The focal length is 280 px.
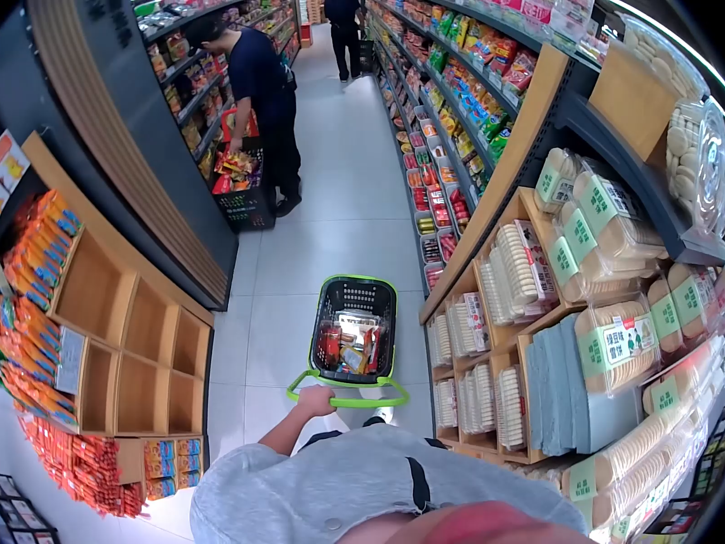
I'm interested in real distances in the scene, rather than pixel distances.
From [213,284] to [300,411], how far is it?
1123mm

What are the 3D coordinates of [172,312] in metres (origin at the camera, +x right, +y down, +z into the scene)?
(-0.956, 0.198, 1.157)

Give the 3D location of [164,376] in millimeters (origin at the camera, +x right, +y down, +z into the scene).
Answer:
(-917, 483, 993)

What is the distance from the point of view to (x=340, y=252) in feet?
6.438

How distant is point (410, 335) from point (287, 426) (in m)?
1.131

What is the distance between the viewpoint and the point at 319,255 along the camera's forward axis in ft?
6.422

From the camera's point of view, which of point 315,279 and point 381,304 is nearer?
point 381,304

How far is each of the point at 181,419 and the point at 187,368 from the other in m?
0.315

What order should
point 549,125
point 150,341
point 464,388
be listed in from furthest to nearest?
1. point 150,341
2. point 464,388
3. point 549,125

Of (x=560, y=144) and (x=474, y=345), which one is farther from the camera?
(x=474, y=345)

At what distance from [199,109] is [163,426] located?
1779 millimetres

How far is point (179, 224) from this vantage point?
3.331 ft

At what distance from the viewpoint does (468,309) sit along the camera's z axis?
1065mm

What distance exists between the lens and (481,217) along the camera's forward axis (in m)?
0.829

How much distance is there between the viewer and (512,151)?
1.917 feet

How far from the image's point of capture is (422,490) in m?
0.222

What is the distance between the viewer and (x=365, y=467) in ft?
0.878

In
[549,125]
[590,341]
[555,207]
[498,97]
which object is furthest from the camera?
[498,97]

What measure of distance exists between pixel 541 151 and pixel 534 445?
705 millimetres

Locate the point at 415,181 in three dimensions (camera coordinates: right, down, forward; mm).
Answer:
(379, -630, 1863)

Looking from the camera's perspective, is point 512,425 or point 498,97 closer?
point 512,425

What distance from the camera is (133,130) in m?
0.698

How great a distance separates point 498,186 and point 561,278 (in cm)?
33.5
